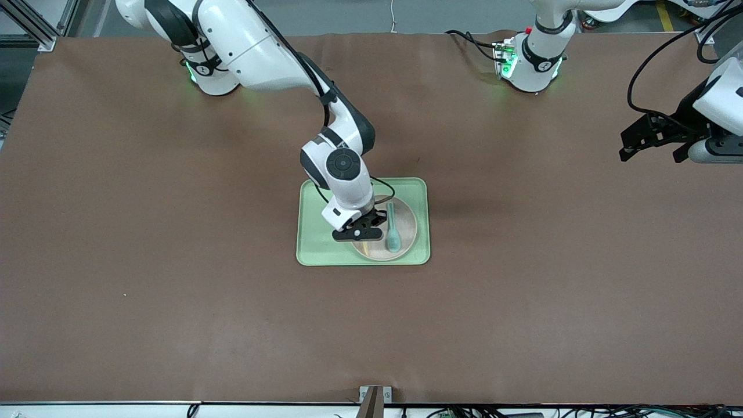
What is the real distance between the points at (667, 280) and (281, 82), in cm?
112.9
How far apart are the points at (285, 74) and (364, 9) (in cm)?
209.9
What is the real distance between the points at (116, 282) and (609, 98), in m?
1.635
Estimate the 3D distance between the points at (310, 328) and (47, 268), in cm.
77.8
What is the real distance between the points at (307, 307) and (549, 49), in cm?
101.7
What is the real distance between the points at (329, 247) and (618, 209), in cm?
85.9
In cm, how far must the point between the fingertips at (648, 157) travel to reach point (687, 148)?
5.2
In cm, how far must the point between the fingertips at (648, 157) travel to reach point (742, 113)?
21.7
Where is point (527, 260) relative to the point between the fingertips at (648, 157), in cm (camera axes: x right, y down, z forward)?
-3.0, 23.5, 43.3
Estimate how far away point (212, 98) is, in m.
1.303
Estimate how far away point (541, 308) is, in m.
1.036
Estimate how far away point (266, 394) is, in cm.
97.3
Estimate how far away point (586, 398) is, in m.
0.955
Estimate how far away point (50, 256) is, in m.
1.110
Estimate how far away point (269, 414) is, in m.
0.968
